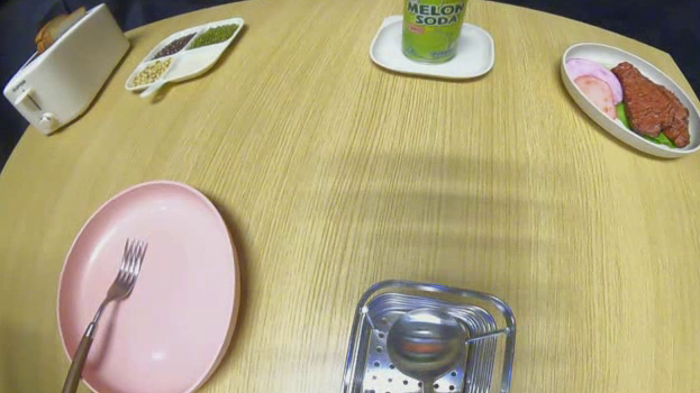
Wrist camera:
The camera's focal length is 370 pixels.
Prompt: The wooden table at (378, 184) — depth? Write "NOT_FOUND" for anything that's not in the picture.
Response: 29.6 centimeters

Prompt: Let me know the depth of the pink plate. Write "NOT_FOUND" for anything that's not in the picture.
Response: 25.1 centimeters

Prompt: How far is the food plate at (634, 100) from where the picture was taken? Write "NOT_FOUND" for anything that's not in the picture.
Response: 30.0 centimeters

